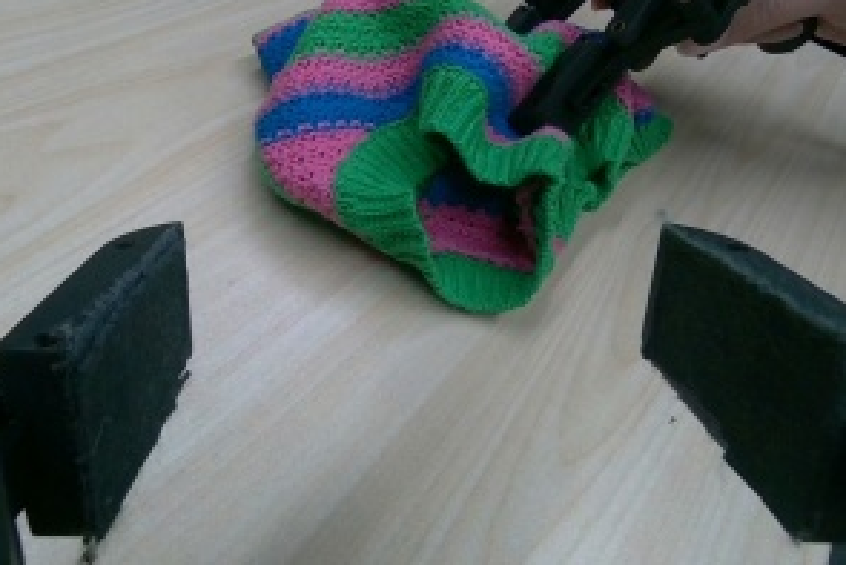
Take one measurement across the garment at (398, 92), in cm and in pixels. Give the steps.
Real size ~ 13.3 cm
Edges: (284, 21), (588, 211)
Size in the image = sqrt((588 - 284)**2 + (211 - 21)**2) = 358 px
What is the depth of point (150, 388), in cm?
8.2
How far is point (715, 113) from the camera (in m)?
0.318
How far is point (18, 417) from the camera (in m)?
0.066
